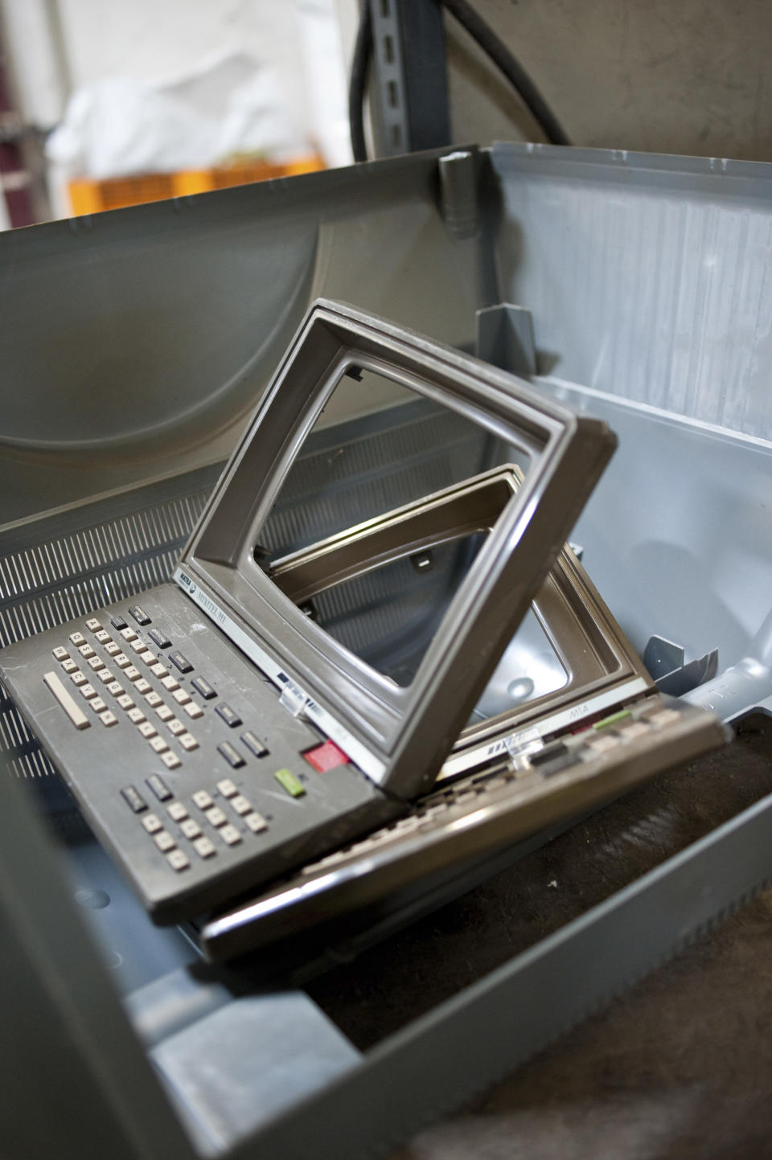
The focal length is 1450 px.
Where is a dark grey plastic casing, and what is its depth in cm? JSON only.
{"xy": [482, 595], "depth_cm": 68.1}
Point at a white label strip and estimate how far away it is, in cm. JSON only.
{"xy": [285, 682], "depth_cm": 76.6}
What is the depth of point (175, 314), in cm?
93.1
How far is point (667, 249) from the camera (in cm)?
92.1
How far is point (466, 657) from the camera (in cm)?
68.5
